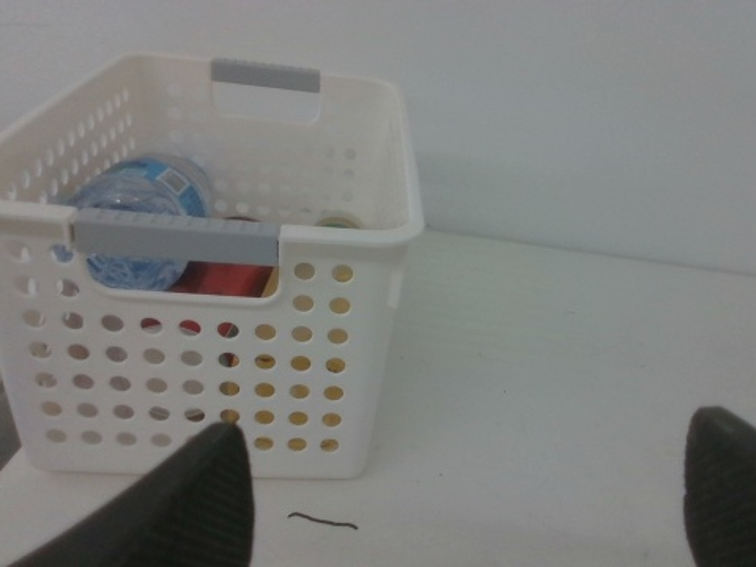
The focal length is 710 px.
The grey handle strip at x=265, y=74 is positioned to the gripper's left.
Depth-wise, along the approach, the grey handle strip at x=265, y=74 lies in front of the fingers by 0.41m.
